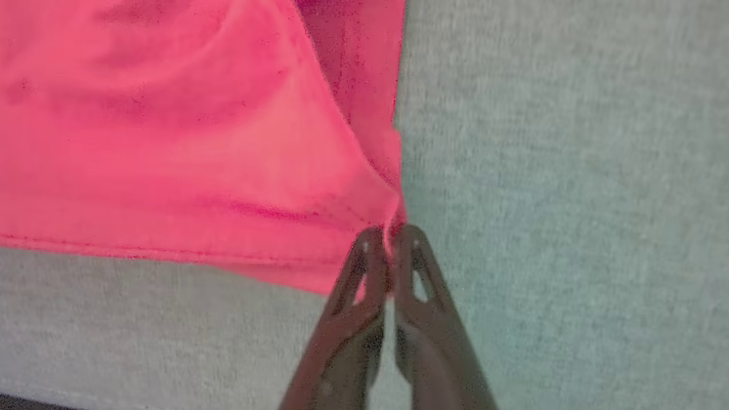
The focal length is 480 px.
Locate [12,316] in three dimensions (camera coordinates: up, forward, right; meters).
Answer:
(-0.042, 0.183, -0.132)

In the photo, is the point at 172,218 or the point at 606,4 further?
the point at 172,218

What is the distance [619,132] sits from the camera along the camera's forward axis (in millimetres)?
131

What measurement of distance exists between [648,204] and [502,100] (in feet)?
0.166

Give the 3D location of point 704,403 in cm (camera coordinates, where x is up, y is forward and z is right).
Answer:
(-6.0, 13.9, 10.2)

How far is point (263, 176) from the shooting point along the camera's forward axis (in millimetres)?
138

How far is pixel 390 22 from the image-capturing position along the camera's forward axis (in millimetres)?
135

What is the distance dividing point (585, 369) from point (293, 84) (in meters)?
0.120

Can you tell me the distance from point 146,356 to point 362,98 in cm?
12.1

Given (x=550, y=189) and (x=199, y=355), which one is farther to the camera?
(x=199, y=355)

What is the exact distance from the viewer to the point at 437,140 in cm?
14.0

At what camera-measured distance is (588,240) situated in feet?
0.448

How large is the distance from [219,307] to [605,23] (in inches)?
5.76

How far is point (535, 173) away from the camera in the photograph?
0.137 m

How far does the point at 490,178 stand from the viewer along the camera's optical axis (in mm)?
139

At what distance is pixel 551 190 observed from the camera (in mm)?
136

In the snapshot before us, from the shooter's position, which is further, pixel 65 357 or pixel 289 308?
pixel 65 357
